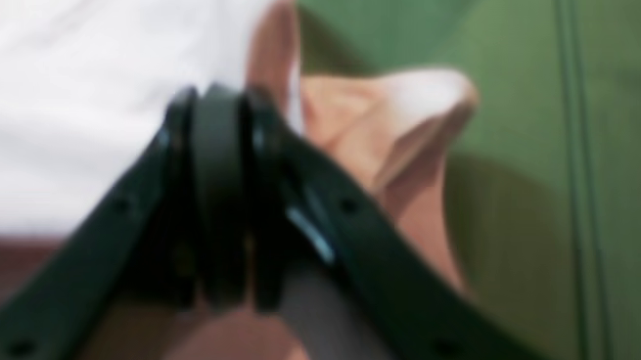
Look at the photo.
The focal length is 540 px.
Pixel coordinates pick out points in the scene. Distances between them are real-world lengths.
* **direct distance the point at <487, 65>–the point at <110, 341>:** 21.2 centimeters.
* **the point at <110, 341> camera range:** 6.5 centimeters.
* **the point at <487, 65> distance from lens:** 24.1 centimeters.
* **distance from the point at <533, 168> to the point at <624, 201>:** 3.2 centimeters.
